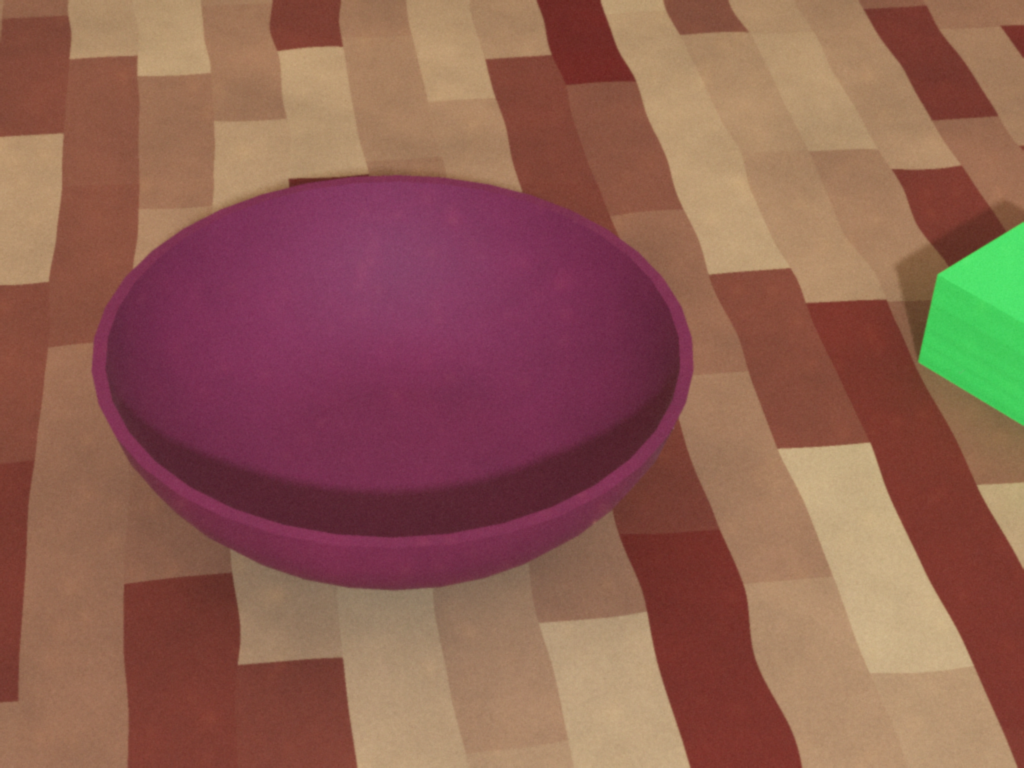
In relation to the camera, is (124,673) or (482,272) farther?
(482,272)

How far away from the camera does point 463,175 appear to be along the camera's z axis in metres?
0.538

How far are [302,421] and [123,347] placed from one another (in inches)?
1.98

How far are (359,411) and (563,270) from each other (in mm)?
62

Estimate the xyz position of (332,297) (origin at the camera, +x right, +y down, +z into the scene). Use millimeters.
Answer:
(-46, -22, 462)

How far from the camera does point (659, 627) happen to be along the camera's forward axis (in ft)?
1.312

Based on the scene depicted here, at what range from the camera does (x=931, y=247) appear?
51.7 centimetres

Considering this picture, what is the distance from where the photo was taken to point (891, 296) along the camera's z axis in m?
0.498

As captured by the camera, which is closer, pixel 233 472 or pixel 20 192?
pixel 233 472

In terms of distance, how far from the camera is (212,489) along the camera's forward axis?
414 millimetres

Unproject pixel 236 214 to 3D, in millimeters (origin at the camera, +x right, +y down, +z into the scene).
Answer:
(-68, -42, 447)

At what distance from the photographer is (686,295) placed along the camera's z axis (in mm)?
495

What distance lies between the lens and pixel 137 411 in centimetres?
41.0

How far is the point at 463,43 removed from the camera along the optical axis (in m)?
0.599

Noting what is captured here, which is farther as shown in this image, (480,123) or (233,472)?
(480,123)

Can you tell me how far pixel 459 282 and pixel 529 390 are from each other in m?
0.035

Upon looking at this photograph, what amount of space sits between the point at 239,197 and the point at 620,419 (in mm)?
156
